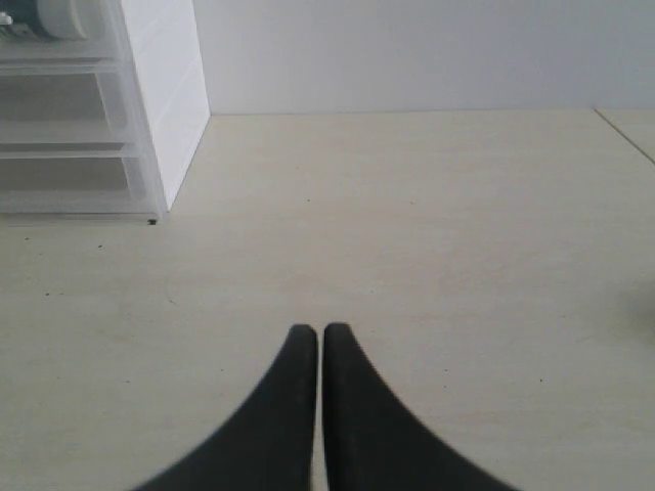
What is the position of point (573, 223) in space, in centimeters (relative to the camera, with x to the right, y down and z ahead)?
(22.6, -0.1, 46.5)

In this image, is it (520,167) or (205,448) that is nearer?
(205,448)

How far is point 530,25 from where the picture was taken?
1.981 feet

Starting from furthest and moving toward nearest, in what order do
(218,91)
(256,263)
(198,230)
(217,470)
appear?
(218,91)
(198,230)
(256,263)
(217,470)

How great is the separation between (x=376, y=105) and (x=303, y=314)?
37.5 centimetres

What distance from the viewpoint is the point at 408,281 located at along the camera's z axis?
401 mm

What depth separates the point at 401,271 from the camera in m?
0.412

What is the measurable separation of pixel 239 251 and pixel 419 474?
15.10 inches

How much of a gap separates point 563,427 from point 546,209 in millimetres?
242

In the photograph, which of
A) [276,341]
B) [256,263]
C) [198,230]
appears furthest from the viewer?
[198,230]

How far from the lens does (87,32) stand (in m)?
0.382

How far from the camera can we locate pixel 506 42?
61.6 cm

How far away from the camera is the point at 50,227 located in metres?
0.469

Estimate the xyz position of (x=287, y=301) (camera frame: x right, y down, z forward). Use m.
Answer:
(-0.030, 0.059, 0.384)

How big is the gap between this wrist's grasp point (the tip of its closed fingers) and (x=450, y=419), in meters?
0.213

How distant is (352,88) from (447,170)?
0.181m

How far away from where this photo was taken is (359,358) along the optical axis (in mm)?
98

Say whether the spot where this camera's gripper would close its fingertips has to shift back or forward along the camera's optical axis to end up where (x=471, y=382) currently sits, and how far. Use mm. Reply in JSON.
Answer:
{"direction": "forward", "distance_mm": 203}

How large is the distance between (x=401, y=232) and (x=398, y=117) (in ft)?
0.862

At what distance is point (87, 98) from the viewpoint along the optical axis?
41.4 centimetres

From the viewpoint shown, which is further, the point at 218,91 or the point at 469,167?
the point at 218,91

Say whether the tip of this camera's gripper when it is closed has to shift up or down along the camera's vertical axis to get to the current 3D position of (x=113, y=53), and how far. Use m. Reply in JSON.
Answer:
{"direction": "up", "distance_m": 0.164}

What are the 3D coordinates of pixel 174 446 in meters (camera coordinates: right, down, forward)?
(-0.086, 0.126, 0.290)

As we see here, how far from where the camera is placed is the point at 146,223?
473mm

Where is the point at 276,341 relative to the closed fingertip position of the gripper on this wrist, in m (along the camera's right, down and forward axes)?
(-0.034, 0.050, 0.233)

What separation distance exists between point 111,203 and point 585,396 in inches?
16.27

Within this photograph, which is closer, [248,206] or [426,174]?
[248,206]
